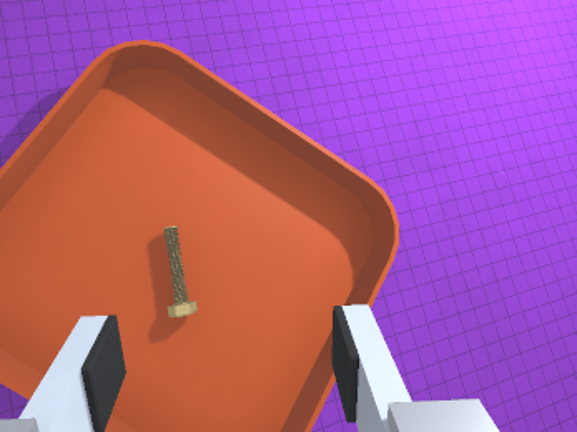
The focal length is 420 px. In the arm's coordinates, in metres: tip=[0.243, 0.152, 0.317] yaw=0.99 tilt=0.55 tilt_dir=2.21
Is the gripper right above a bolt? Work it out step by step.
Bolt: pixel (177, 276)
Going straight down, the gripper lands at: (189, 292)
Offset right in the picture ≈ -0.010 m
Offset up in the picture ≈ 0.014 m
Picture right, in the arm's axes = (cos(yaw), sin(yaw)) = (cos(0.99), sin(0.99)) = (0.549, 0.836)
Picture up, in the arm's axes = (-sin(yaw), cos(yaw)) = (-0.836, 0.549)
Move = offset right × picture right + offset up × picture up = -0.010 × (0.549, 0.836) + 0.014 × (-0.836, 0.549) = (-0.017, -0.001) m
New position = tip + move = (0.243, 0.152) + (-0.017, -0.001) = (0.226, 0.151) m
Length of the move = √((-0.017)² + (-0.001)²) = 0.017 m
Lined up (within 0.02 m)? 0.017 < 0.02, so yes
